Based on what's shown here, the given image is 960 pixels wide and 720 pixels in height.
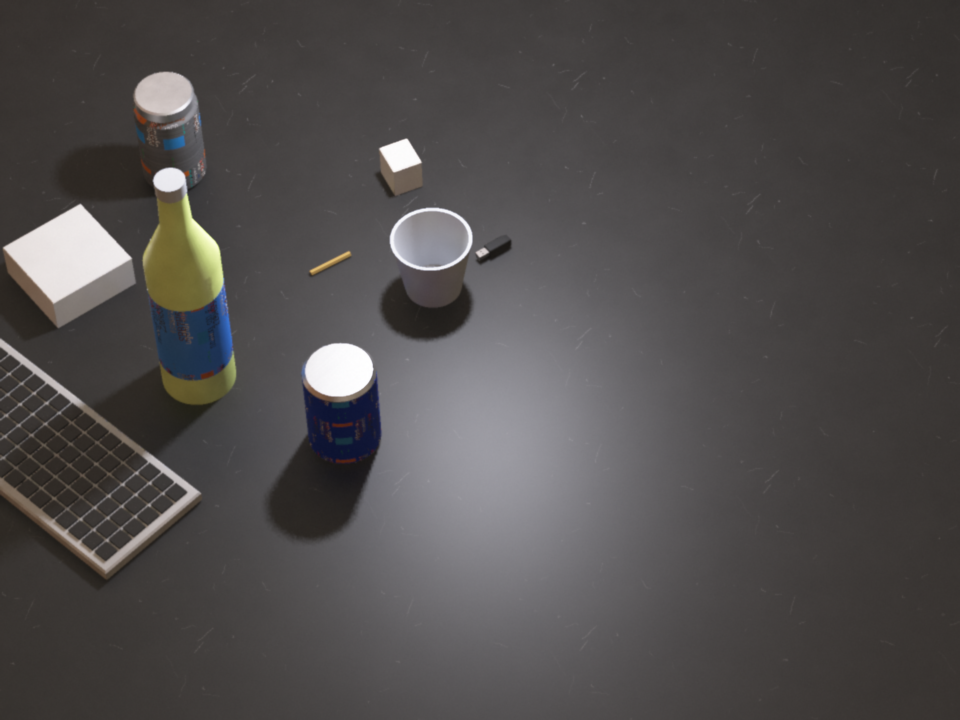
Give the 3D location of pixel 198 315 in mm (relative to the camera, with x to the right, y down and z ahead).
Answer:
(-278, -44, 2961)

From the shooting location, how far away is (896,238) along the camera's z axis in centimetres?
318.9

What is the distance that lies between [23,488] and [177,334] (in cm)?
21.7

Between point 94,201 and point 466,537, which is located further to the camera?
point 94,201

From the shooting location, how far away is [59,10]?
3.431 metres

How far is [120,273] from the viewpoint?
10.316ft

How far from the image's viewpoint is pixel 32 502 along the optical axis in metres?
2.978

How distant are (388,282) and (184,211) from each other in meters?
0.347

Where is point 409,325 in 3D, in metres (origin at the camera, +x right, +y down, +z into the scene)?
(-0.074, -0.036, 3.129)

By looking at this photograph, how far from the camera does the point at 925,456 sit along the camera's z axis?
9.869 ft

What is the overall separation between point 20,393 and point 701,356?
27.53 inches

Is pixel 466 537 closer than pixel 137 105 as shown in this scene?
Yes

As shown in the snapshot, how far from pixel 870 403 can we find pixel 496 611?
455mm

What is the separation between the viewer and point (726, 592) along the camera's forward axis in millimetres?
2911

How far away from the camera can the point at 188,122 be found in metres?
3.176

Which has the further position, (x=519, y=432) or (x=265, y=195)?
(x=265, y=195)

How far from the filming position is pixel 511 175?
10.685 ft
